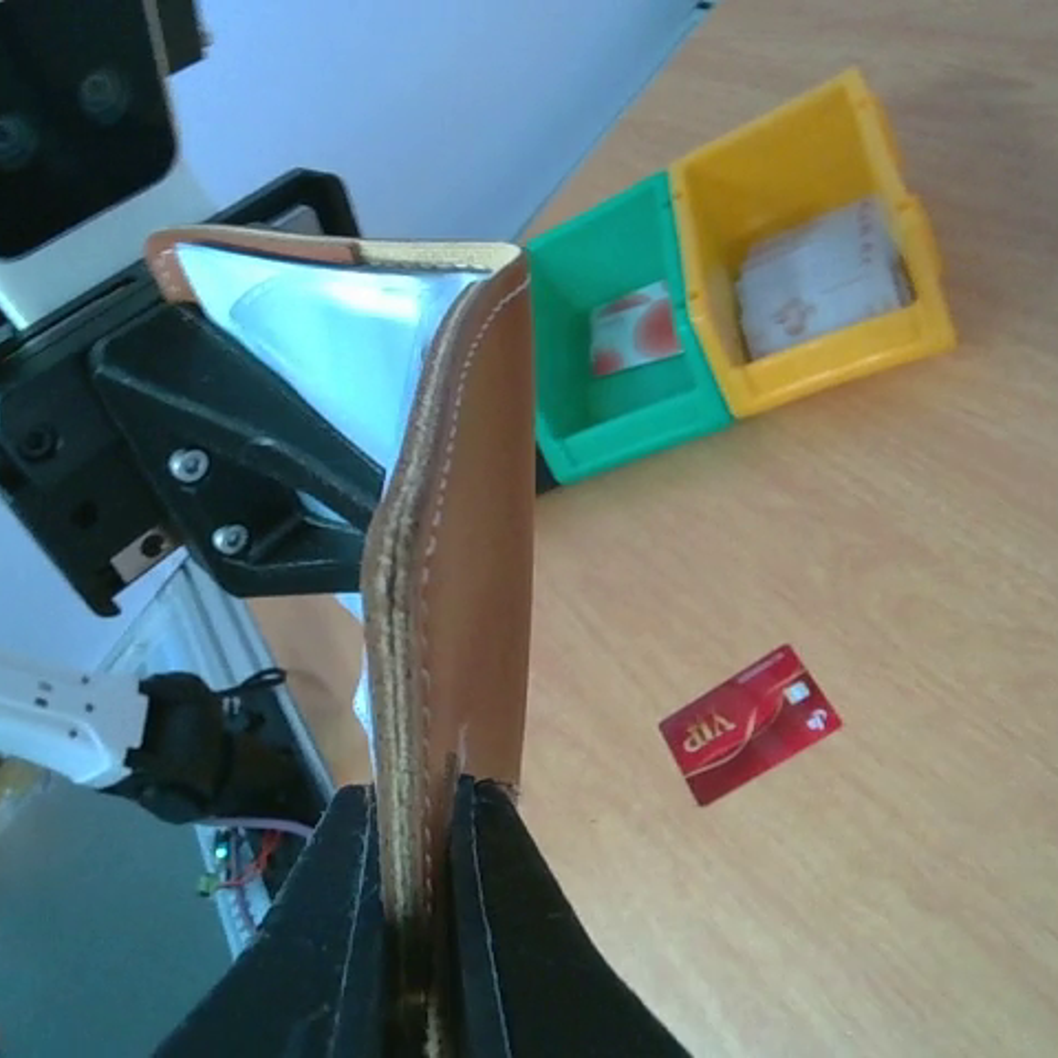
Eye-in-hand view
### How wide does the red credit card at (765, 715) measure in mm?
approximately 48 mm

### Camera-to-red credit card at (765, 715) range in mm?
approximately 454 mm

### length the red credit card at (765, 715) please
(Unit: mm)
approximately 85 mm

